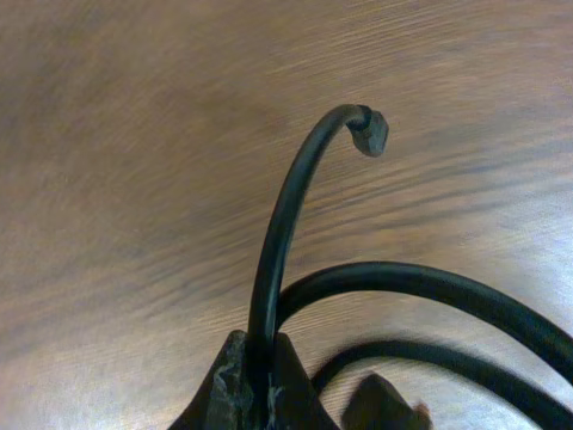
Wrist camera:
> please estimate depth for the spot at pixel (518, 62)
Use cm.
I'd estimate 21.5 cm.
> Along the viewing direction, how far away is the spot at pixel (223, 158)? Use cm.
Roughly 20.9 cm from the viewpoint.
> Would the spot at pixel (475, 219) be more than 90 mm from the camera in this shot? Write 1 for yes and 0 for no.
1
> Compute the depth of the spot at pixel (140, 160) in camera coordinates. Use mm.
Roughly 206 mm.
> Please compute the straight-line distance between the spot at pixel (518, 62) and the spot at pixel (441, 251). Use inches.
They're about 4.3 in apart.
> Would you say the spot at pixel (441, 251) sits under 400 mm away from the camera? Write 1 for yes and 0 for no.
1
